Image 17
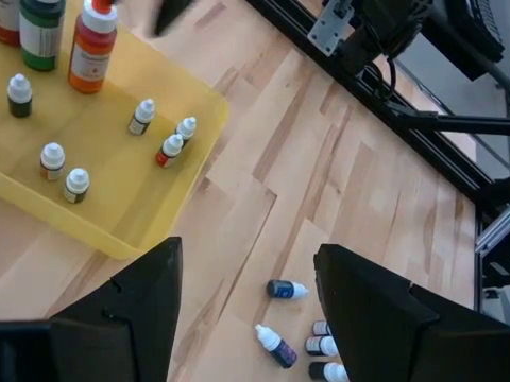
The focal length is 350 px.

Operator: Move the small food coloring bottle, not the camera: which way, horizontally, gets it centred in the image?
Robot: right
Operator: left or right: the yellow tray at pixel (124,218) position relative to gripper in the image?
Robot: left
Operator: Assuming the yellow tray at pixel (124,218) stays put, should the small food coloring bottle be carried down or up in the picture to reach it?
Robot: down
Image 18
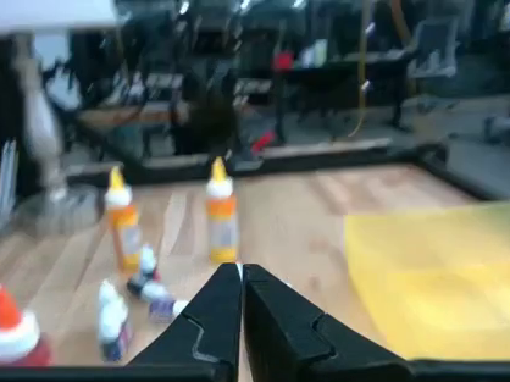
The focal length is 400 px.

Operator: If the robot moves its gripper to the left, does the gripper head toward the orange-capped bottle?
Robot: yes
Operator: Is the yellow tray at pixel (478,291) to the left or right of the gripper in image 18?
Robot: right
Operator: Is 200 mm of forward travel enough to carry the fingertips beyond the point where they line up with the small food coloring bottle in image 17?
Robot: no
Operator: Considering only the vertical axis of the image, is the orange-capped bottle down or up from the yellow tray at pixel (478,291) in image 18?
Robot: up
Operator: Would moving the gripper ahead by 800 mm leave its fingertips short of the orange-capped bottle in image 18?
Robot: no
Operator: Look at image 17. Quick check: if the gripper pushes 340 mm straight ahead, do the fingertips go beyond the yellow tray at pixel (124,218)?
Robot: yes
